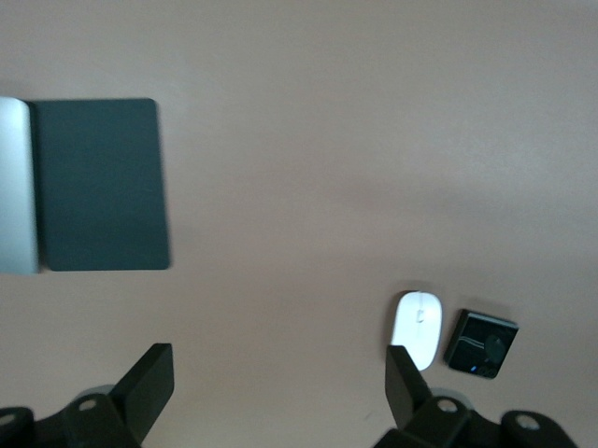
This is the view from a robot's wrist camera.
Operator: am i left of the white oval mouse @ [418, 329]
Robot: Yes.
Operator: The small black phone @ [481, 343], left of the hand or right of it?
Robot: Right.
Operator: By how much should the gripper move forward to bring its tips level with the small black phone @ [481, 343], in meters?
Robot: About 0.30 m.
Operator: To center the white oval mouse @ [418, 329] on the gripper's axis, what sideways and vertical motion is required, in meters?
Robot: Right by 0.16 m, then down by 0.09 m.
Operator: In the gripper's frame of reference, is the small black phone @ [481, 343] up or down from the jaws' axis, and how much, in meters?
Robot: Down by 0.12 m.
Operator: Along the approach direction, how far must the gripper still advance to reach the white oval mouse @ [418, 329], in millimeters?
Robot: About 285 mm.
